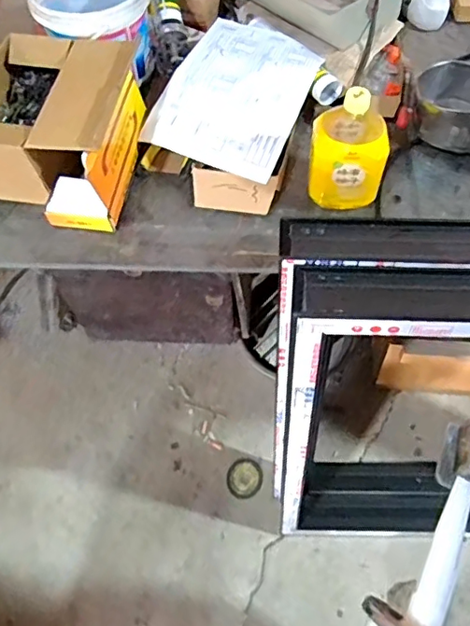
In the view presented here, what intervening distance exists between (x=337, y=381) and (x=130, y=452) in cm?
53.1

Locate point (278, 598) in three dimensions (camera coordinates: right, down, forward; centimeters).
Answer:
(10.4, 56.2, 135.0)

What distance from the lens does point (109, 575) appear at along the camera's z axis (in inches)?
54.18

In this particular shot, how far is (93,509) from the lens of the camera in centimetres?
142.1

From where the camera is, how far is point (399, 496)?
1.36 meters

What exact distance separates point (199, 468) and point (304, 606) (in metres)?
0.35

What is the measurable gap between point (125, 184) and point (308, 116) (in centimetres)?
31.1

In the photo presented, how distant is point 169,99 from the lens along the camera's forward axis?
0.79 m

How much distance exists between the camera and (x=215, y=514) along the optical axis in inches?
55.80

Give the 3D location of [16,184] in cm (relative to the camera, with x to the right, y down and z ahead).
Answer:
(-30.5, -19.0, 77.3)

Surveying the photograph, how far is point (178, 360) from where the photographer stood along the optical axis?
159.5 cm

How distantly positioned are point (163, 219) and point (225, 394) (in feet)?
2.85

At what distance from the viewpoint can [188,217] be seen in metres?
0.79

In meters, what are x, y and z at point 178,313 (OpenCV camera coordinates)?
(-0.122, -0.021, 1.270)

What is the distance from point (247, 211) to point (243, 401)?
81.8cm

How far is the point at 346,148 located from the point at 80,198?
1.205 feet

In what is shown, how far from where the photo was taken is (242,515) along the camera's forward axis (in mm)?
1411

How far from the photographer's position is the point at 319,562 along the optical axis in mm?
1353
